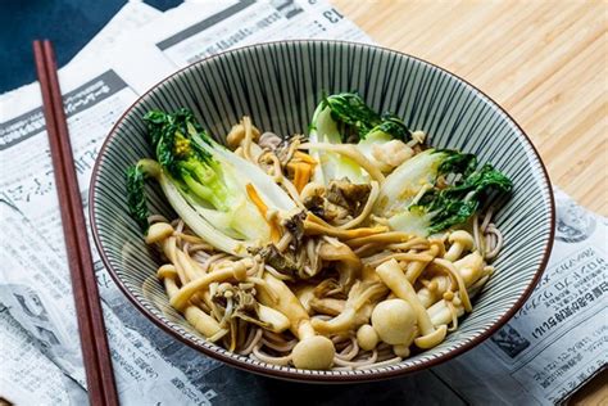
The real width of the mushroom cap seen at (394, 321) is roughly 0.8 in.
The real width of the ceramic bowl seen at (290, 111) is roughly 8.5 in.
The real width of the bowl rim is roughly 7.1 in.
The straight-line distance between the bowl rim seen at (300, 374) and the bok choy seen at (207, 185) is 4.7 in.
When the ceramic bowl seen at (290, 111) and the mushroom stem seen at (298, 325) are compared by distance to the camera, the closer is the mushroom stem.
